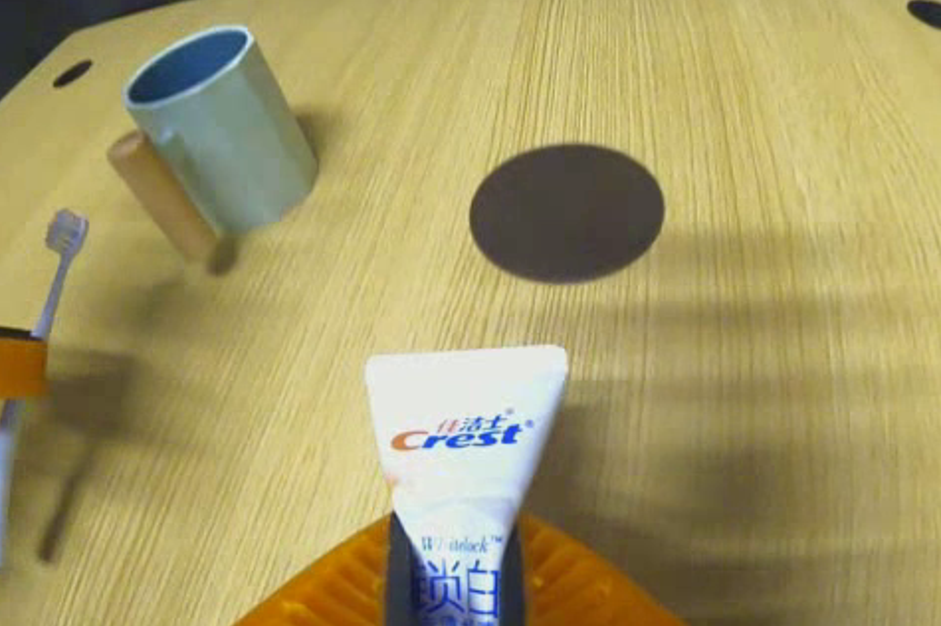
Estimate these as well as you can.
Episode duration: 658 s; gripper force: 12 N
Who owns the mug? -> The photo can't tell me that.
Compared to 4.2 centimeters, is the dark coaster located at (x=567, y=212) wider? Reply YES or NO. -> YES
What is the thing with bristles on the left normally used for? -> Brushing teeth.
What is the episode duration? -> 658 s
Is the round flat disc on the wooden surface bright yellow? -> No, it's dark brown.
